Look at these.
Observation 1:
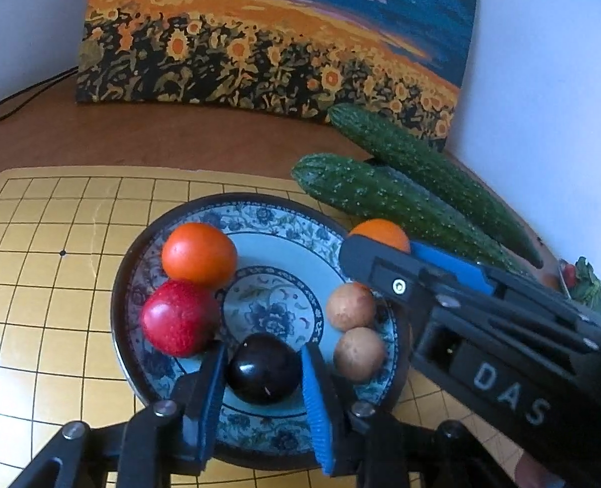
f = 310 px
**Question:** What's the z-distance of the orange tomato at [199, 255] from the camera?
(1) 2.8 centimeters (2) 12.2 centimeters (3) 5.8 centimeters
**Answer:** (2)

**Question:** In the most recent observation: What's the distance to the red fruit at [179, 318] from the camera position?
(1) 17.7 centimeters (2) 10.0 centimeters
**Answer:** (2)

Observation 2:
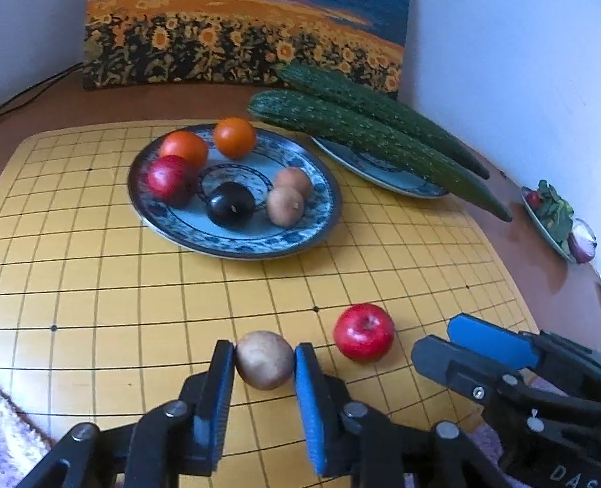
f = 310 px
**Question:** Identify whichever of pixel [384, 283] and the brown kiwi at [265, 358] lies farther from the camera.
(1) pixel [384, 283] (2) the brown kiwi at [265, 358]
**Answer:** (1)

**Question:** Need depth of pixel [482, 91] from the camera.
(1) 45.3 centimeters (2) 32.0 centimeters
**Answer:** (1)

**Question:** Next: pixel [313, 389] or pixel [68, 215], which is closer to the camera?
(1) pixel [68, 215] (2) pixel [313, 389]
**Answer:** (2)

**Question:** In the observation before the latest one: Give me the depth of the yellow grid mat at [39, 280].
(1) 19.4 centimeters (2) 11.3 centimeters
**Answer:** (2)

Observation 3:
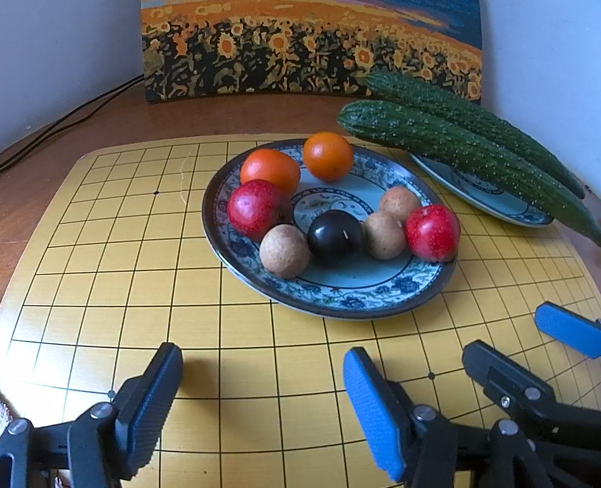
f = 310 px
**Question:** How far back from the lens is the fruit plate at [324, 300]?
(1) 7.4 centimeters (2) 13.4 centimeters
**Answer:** (2)

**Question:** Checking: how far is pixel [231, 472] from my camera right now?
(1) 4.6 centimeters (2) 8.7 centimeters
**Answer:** (2)

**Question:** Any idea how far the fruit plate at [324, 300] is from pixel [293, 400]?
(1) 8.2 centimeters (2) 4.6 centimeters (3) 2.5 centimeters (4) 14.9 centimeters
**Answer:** (2)

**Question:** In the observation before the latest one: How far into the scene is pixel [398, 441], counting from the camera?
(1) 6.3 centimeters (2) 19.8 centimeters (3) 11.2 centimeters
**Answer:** (1)

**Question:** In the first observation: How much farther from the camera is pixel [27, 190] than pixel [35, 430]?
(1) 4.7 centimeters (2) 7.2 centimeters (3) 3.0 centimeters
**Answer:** (2)

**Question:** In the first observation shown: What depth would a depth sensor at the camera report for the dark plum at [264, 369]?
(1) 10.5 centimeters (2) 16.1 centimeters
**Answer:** (1)

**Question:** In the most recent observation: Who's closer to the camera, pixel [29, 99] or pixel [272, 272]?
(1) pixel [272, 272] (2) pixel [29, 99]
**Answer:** (1)

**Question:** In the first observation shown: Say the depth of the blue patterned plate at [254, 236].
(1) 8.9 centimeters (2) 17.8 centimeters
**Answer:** (2)

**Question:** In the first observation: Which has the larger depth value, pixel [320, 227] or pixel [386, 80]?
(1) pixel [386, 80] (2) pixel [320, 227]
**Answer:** (1)

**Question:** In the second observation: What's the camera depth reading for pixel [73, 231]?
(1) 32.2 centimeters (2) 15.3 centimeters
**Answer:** (2)

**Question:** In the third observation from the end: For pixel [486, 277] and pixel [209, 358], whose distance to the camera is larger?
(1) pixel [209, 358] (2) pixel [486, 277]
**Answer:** (2)

